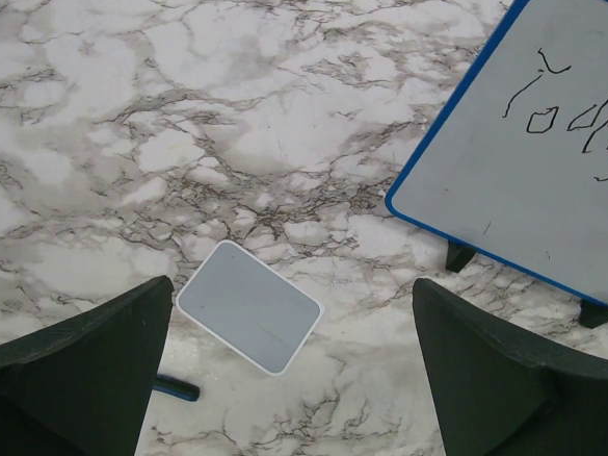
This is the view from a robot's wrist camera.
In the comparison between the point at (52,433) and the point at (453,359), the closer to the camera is the point at (52,433).
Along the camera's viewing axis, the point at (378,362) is 13.5 in out.
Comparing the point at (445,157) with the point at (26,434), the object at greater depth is the point at (445,157).
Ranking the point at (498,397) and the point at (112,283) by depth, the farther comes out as the point at (112,283).
